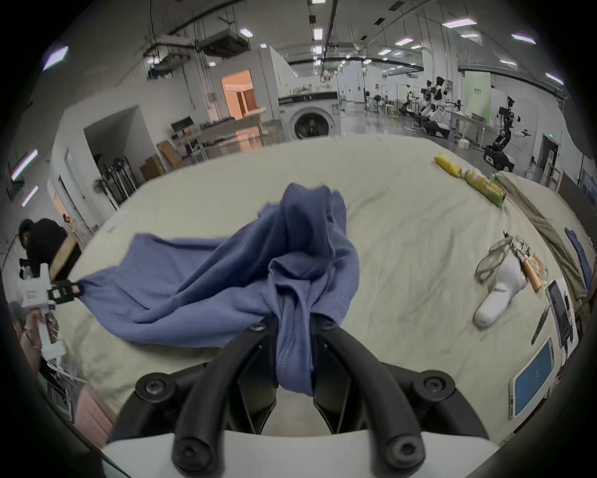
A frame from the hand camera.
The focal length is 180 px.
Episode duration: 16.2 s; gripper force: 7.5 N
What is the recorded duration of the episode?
16.2 s
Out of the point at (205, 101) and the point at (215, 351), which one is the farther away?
The point at (205, 101).
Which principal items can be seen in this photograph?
Blue cloth, black gripper fingers, covered table, washing machine, white sock-like item, ceiling lights
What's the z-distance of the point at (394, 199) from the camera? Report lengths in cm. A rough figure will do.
Approx. 35 centimetres.
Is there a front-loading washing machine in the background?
Yes, a front-loading washing machine stands beyond the far edge of the table.
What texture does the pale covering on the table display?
The pale covering displays soft wrinkles and creases across its surface.
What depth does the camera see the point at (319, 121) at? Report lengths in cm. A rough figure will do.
Approx. 152 centimetres.
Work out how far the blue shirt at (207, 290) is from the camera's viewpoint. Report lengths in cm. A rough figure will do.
Approx. 16 centimetres.
